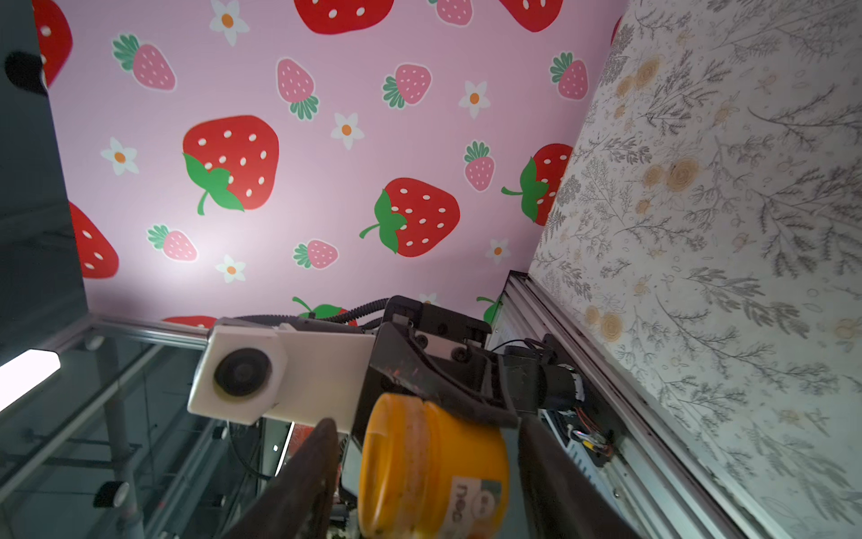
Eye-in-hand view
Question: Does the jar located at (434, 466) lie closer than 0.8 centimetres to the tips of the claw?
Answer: No

